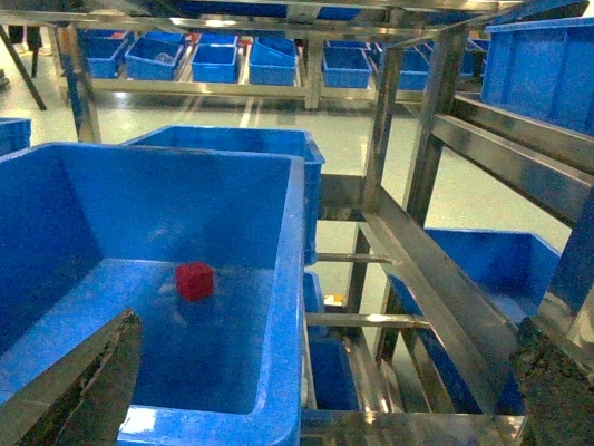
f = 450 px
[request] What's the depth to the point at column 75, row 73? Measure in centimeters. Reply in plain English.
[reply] Relative to the camera, the point at column 75, row 73 sits at a depth of 92.9 cm.
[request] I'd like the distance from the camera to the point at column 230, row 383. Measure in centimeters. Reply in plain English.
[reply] Seen from the camera, the point at column 230, row 383 lies at a depth of 43.3 cm.
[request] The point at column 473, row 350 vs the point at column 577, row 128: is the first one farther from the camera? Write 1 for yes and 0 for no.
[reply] 0
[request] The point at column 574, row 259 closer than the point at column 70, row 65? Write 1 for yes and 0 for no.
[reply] 1
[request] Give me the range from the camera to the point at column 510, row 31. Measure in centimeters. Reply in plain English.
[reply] The point at column 510, row 31 has a depth from the camera of 91.1 cm.
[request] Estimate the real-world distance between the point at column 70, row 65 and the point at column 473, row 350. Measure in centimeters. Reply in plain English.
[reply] A straight line from the point at column 70, row 65 to the point at column 473, row 350 would be 91.6 cm long.
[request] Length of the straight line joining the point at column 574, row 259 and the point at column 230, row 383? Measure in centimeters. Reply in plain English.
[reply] The actual distance between the point at column 574, row 259 and the point at column 230, row 383 is close to 31.3 cm.
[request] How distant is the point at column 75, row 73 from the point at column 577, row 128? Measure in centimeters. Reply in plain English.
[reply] Measured point to point, the point at column 577, row 128 and the point at column 75, row 73 are 94.0 cm apart.
